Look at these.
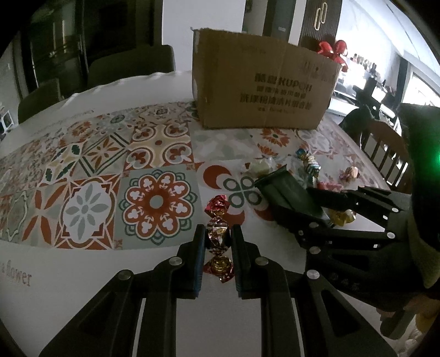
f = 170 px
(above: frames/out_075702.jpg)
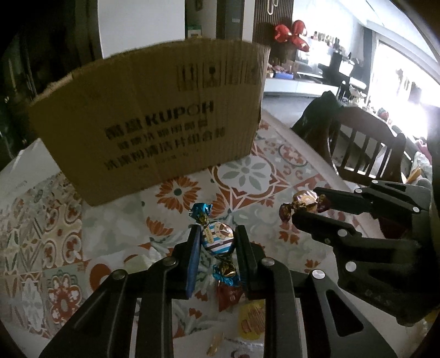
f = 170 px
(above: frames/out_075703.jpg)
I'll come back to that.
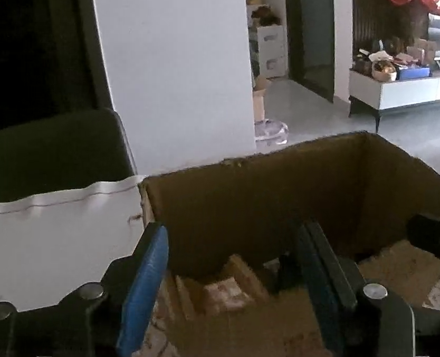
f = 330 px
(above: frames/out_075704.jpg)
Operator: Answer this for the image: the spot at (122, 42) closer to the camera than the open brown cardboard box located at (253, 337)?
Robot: nope
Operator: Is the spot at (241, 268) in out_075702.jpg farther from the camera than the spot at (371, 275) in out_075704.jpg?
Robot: nope
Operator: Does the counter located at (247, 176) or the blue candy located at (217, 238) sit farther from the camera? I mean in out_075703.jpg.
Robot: the counter
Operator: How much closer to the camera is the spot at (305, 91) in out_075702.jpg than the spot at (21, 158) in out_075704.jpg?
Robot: 36.1cm
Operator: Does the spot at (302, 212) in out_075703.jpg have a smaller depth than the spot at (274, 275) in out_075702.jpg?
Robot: nope
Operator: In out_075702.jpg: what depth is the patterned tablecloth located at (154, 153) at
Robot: approximately 20.8cm
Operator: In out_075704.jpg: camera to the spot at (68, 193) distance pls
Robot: approximately 54.4cm
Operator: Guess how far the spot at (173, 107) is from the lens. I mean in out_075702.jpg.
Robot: approximately 29.5cm
